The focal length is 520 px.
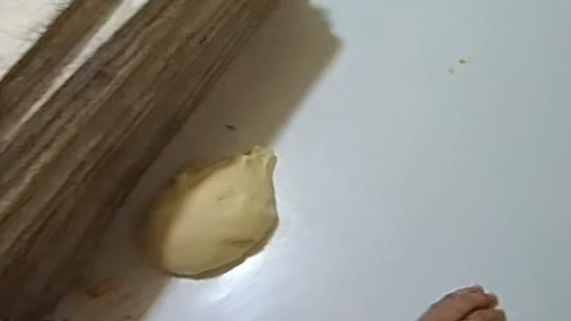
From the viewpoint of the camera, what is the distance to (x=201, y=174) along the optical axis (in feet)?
2.14

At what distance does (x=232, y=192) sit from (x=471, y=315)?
0.31m

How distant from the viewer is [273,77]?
2.679 feet

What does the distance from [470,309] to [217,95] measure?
468 millimetres

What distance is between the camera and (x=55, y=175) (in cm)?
51.1

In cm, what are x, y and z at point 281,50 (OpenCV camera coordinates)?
(-0.2, -16.9, 80.6)

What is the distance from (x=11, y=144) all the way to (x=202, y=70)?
0.924ft

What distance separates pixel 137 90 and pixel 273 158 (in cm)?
21.2

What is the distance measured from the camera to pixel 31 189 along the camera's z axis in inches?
19.37

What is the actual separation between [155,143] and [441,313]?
0.41 metres

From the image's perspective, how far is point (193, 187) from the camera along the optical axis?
2.095 feet

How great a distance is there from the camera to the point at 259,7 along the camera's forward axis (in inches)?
30.94

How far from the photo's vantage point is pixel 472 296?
0.58 m

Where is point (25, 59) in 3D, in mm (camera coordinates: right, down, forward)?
(-204, -82, 452)

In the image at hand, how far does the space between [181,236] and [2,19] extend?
28.2cm

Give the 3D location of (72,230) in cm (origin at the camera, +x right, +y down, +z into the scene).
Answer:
(-22.7, 7.5, 62.0)

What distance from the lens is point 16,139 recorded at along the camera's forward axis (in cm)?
46.6

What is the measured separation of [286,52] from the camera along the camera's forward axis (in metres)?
0.81
